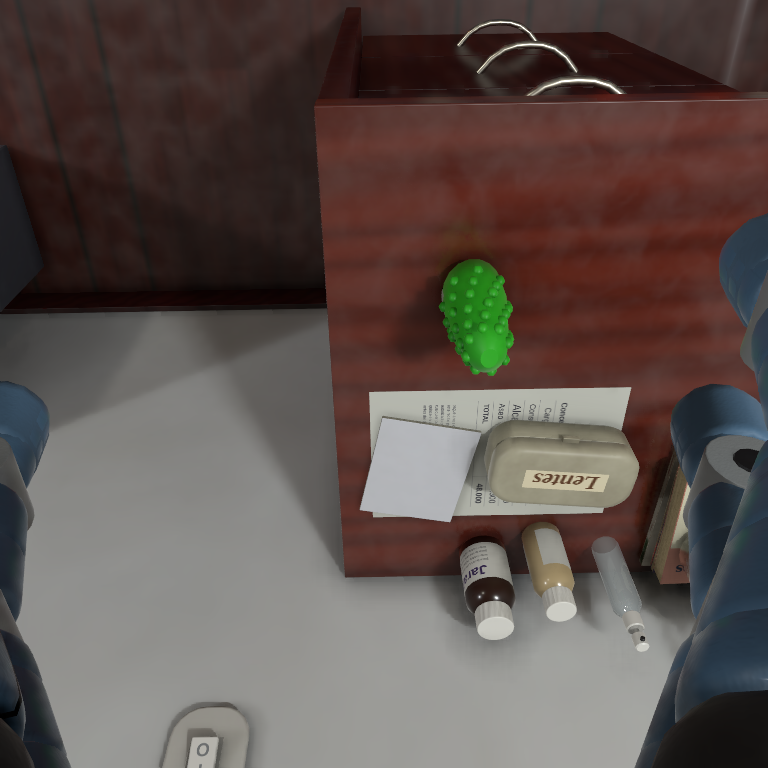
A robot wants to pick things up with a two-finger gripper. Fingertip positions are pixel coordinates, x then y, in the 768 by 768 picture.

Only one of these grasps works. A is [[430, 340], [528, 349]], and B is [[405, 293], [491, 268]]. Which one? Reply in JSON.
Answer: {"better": "A", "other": "misses"}

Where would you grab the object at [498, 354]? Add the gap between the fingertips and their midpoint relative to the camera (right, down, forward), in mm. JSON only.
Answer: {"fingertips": [[439, 339], [523, 316]], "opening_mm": 64, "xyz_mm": [73, -42, 516]}

